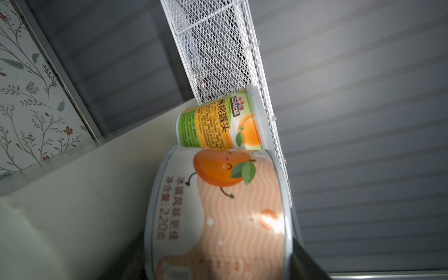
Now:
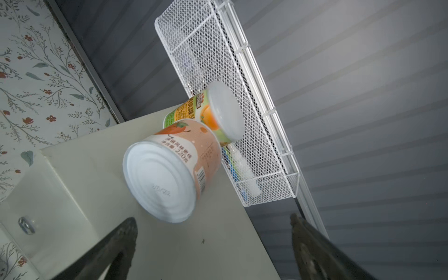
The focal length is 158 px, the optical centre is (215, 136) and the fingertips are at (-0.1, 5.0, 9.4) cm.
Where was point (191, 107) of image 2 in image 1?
[223, 112]
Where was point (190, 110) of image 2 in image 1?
[223, 116]
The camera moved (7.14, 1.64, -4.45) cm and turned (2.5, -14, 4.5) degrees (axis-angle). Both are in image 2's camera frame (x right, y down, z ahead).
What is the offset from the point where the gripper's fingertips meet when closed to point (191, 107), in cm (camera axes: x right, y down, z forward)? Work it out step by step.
In image 1: (223, 112)
Lens distortion: small
With the camera's turn undone = (223, 112) rotated by (-2.5, 14, -4.5) degrees = (261, 116)
Shift in x = 261 - 191 = 70 px
Pixels from centre = 261 - 215 = 46 px
Depth = (focal length × move right - pixels from centre × move ahead) / shift = (158 × 7.14 - 46 × (-4.45)) / 70 = (1128.12 - (-204.7)) / 70 = 1332.82 / 70 = 19.0 cm
Right of the camera ≈ -3.0 cm
Down from the camera ≈ -3.3 cm
Offset = (right, down, depth) - fingertips = (-3.0, -3.3, 19.0) - (-0.1, 5.0, 9.4) = (-2.9, -8.3, 9.6) cm
Would closing now pinch that exact spot? no
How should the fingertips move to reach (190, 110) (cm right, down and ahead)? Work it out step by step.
In image 1: (223, 116)
Lens distortion: small
With the camera's turn undone = (223, 116) rotated by (-2.5, 14, -4.5) degrees = (261, 120)
Shift in x = 261 - 190 = 71 px
Pixels from centre = 261 - 215 = 46 px
Depth = (focal length × move right - pixels from centre × move ahead) / shift = (158 × 7.14 - 46 × (-4.45)) / 71 = (1128.12 - (-204.7)) / 71 = 1332.82 / 71 = 18.8 cm
Right of the camera = (x - centre x) × depth / focal length = (190 - 215) × 18.8 / 158 = -3.0 cm
Down from the camera = (y - centre y) × depth / focal length = (110 - 136) × 18.8 / 158 = -3.1 cm
Offset = (right, down, depth) - fingertips = (-3.0, -3.1, 18.8) - (-0.1, 5.0, 9.4) = (-2.9, -8.1, 9.4) cm
Would closing now pinch that exact spot? no
